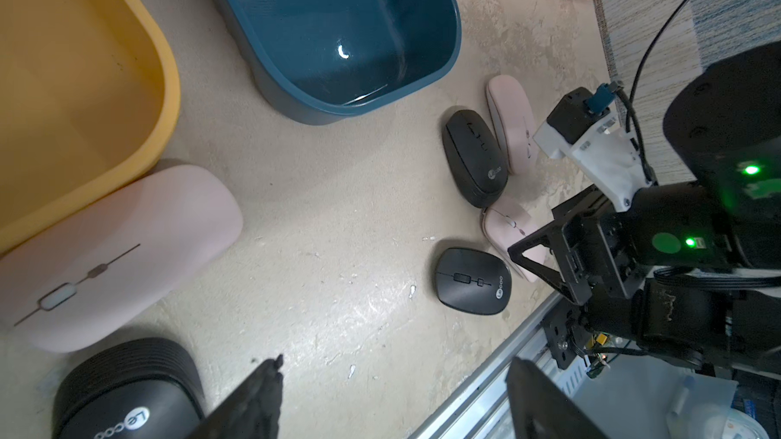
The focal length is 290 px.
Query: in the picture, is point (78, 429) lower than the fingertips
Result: Yes.
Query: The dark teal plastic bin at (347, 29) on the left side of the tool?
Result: Yes.
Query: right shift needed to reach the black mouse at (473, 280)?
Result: Yes.
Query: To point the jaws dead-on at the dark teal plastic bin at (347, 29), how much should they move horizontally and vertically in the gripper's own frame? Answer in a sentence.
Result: The in-plane displacement from the gripper axis to the dark teal plastic bin at (347, 29) amounts to 4.7 cm to the left and 10.5 cm up.
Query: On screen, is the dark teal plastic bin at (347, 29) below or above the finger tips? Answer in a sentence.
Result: In the shot, the dark teal plastic bin at (347, 29) is above the finger tips.
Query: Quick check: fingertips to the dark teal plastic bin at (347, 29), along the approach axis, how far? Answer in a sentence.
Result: Measured along the approach axis, the fingertips are short of the dark teal plastic bin at (347, 29) by 22.1 cm.
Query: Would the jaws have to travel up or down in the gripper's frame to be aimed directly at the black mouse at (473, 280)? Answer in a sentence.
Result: To aim directly at the black mouse at (473, 280), the end effector must shift, in its own frame, down.
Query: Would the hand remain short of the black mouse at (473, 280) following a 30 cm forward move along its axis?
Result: No.
